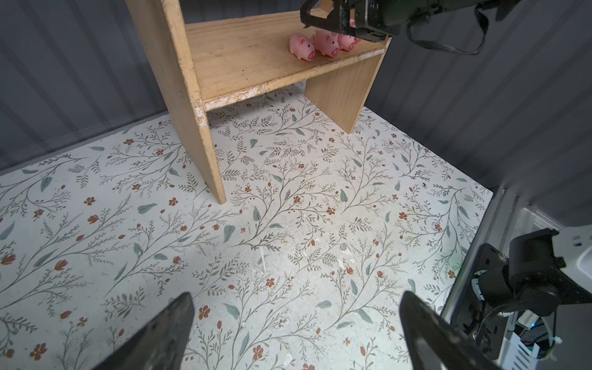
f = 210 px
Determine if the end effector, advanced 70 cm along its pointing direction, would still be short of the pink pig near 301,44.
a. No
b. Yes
a. No
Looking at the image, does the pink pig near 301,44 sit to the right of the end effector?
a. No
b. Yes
b. Yes
